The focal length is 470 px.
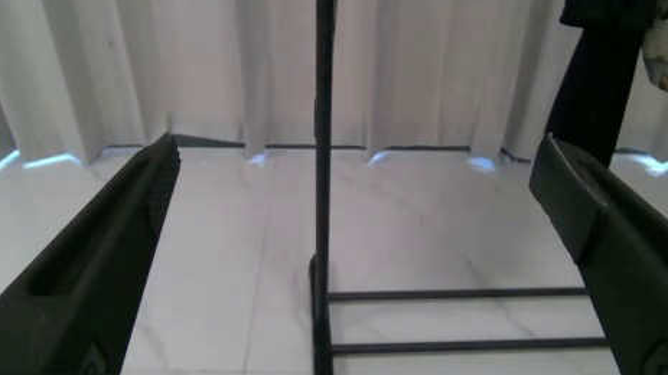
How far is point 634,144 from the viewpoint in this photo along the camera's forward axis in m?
1.725

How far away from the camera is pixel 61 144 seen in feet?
4.938

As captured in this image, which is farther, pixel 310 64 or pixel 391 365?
pixel 310 64

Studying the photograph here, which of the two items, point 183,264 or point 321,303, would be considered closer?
point 321,303

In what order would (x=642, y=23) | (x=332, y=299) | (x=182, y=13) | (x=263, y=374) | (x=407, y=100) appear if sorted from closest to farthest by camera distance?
(x=642, y=23) < (x=263, y=374) < (x=332, y=299) < (x=182, y=13) < (x=407, y=100)

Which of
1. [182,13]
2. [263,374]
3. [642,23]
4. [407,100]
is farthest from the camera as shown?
[407,100]

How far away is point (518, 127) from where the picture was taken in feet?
5.250

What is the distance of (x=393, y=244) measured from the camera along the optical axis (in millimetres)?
1261

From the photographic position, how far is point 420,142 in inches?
66.31

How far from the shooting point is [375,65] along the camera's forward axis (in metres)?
1.492

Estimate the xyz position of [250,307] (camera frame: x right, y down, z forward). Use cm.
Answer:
(-18.4, 26.5, 104.0)

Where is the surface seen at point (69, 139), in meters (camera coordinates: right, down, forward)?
(-0.856, -0.156, 1.481)

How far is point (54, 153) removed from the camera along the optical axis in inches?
59.50

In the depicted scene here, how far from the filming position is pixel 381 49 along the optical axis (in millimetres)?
1484

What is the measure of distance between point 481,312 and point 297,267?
17.08 inches

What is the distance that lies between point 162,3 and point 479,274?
46.91 inches

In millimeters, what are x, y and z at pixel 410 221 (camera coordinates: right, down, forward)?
(216, 96, 1346)

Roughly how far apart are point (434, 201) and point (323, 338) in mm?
641

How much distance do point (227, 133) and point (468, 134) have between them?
844 mm

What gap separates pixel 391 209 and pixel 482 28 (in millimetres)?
649

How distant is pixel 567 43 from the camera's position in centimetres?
139.9

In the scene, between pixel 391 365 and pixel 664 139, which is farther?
pixel 664 139

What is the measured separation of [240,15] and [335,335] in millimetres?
960
